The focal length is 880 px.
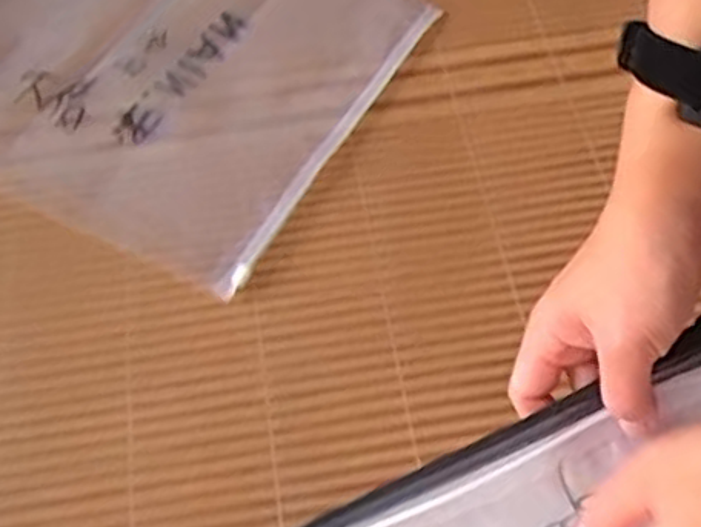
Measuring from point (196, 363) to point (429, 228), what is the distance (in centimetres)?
16.7

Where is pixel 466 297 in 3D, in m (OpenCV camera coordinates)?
(0.070, 0.020, 0.538)

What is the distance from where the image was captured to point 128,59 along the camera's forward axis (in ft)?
2.145

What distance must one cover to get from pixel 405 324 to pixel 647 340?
19.1 cm

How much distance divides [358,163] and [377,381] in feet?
0.513

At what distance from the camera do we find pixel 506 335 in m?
0.524

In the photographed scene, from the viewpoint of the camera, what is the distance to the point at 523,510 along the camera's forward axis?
0.406 m

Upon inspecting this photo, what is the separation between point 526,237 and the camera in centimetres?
55.8

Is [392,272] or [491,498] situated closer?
[491,498]

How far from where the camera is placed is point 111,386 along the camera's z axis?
51.4cm

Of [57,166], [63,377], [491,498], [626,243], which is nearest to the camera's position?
[626,243]

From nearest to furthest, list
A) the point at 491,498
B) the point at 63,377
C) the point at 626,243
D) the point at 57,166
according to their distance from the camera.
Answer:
the point at 626,243 < the point at 491,498 < the point at 63,377 < the point at 57,166

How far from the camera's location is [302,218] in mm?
567

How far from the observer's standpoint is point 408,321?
1.739ft

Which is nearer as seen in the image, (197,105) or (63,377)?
(63,377)

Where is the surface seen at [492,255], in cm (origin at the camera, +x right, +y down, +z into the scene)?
(8.8, -0.5, 55.2)

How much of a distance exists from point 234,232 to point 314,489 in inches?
6.77

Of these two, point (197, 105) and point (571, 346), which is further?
point (197, 105)

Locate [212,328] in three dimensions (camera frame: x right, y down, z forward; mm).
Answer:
(-82, 38, 529)

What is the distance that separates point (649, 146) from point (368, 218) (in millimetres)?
244

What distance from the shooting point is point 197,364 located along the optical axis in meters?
0.519

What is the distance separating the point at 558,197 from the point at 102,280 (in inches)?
11.54

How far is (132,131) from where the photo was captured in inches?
24.18
